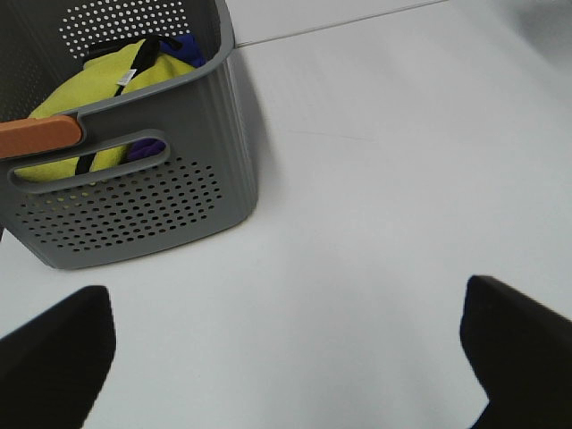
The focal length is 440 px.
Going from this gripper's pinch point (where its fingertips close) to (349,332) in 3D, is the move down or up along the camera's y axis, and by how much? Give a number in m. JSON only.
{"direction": "down", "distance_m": 0.082}

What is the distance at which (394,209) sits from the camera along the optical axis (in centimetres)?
43.8

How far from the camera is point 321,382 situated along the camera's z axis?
1.121ft

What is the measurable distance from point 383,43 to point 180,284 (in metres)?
0.438

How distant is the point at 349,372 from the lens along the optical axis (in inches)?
13.56

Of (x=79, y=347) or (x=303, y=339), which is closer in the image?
(x=79, y=347)

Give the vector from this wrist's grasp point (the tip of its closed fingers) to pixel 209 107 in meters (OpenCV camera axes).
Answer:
(-0.054, -0.094, 0.196)

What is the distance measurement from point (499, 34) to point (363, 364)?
1.635 ft

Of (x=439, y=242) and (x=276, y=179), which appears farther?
(x=276, y=179)

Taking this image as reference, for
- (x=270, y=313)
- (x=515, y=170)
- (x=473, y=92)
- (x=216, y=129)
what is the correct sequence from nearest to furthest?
(x=216, y=129), (x=270, y=313), (x=515, y=170), (x=473, y=92)

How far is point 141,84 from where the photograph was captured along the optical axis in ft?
1.478

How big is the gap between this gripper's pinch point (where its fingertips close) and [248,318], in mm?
274

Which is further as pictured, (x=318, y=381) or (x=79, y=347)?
(x=318, y=381)

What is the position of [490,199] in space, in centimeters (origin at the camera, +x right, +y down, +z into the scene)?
(20.0, 0.5, 43.3)

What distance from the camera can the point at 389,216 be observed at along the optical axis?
433 mm

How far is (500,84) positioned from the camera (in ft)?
1.785

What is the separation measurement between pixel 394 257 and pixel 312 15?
0.457 metres

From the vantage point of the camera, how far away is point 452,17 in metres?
0.650

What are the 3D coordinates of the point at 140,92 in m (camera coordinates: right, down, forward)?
(-0.095, -0.067, 0.292)

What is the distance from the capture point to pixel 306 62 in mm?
620

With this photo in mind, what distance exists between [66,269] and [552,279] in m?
0.439

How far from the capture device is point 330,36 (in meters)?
0.656

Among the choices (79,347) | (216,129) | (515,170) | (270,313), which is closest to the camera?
(79,347)

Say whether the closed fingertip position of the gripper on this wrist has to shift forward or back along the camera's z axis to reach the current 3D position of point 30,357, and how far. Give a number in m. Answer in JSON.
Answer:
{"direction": "back", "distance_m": 0.036}

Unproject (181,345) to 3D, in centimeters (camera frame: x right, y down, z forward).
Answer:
(-8.7, 12.7, 37.5)

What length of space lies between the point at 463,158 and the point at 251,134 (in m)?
0.242

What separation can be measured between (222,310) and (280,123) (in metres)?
0.250
